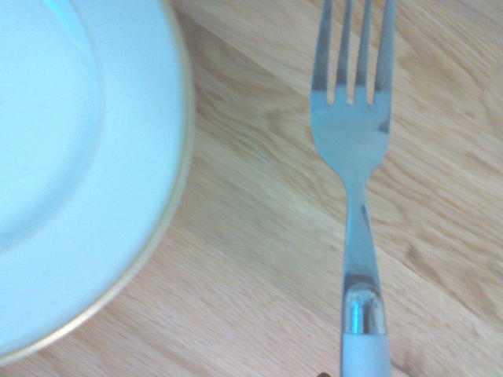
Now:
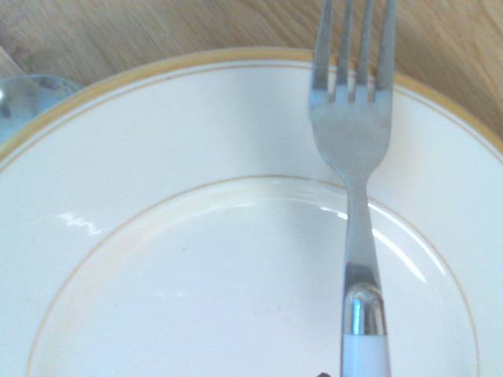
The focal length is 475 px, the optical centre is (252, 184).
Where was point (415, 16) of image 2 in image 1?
out of view
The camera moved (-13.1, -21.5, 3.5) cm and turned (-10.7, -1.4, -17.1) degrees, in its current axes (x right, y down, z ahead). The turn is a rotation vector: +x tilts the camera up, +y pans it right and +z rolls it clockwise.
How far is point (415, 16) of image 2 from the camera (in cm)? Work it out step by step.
In image 1: out of view, so can't triangulate
Estimated depth ≈ 17.8 cm
